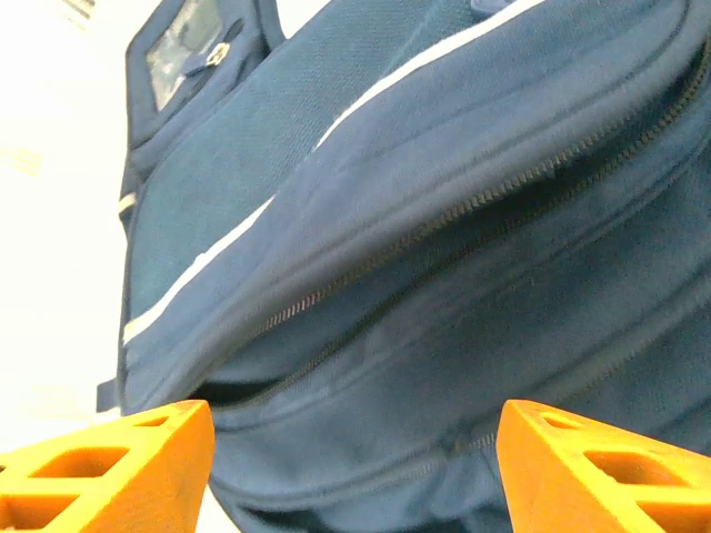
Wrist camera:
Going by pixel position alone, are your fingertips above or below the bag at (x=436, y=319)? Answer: Below
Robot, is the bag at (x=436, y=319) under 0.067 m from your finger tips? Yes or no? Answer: Yes
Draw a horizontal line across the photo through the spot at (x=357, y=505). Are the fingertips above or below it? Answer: Above
